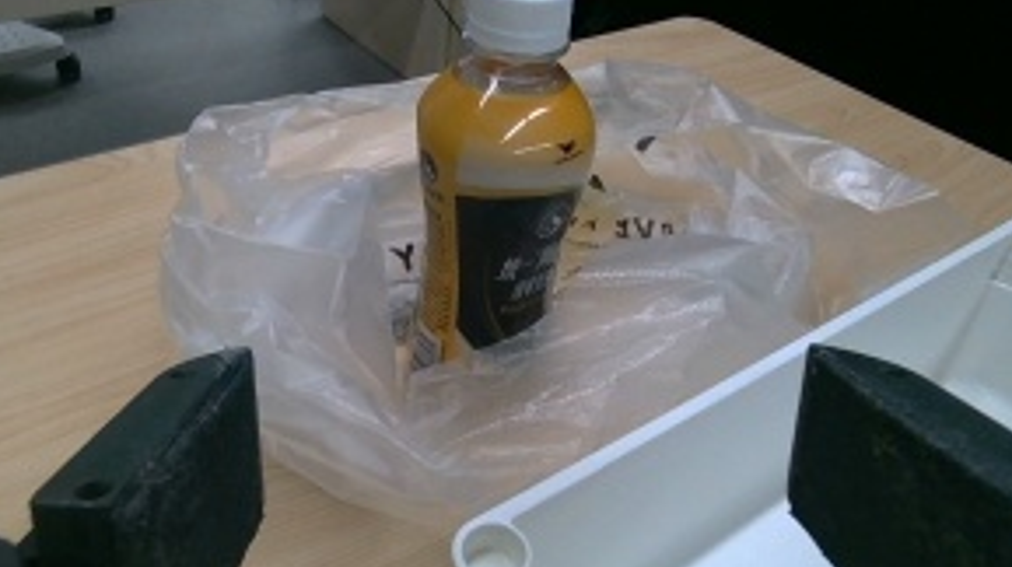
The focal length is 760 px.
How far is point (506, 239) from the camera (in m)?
0.246
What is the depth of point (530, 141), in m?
0.224
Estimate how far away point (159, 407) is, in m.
0.081
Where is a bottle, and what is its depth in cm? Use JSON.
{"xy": [502, 176], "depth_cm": 22.8}
